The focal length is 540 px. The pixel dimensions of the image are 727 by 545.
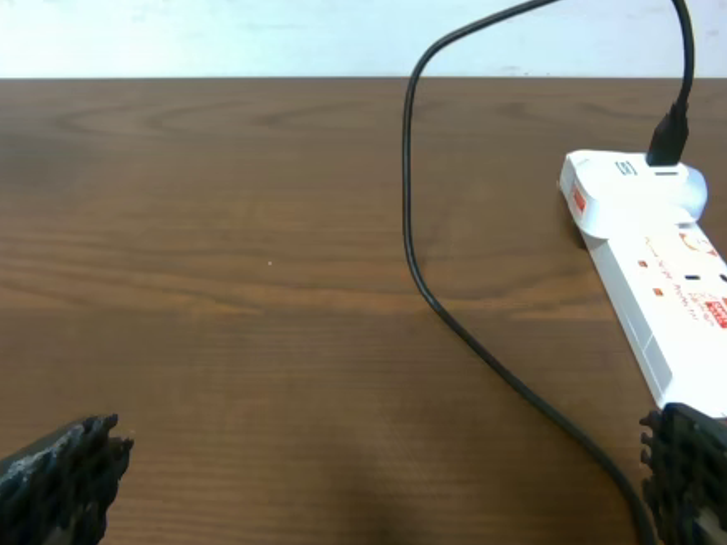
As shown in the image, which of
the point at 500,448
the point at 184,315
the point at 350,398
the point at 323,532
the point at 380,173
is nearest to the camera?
the point at 323,532

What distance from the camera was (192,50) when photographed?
55.8 cm

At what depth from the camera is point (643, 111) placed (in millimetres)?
478

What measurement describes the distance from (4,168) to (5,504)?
0.46m

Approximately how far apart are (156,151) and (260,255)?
179mm

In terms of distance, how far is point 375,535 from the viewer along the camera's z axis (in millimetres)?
209

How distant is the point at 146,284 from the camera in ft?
1.07

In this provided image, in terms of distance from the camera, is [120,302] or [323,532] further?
[120,302]

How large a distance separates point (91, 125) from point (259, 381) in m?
0.36

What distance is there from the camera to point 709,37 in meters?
0.53

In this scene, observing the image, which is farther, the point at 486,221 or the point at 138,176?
the point at 138,176

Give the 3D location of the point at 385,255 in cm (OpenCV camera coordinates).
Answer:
(1.4, -1.0, 33.6)

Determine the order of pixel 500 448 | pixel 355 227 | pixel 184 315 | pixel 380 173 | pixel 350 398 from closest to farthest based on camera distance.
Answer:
pixel 500 448 < pixel 350 398 < pixel 184 315 < pixel 355 227 < pixel 380 173

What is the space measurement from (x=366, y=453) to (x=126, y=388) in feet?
0.41

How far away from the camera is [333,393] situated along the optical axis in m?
0.26

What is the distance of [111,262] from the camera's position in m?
0.34

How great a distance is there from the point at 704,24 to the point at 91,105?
0.61 metres

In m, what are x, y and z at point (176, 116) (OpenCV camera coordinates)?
(-0.174, -0.146, 0.501)

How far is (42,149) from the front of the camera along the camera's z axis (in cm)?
46.1

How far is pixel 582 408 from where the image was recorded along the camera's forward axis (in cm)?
24.8

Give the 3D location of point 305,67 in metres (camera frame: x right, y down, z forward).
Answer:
(-0.061, -0.217, 0.565)

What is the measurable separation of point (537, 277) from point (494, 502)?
14.3 cm

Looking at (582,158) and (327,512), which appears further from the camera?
(582,158)
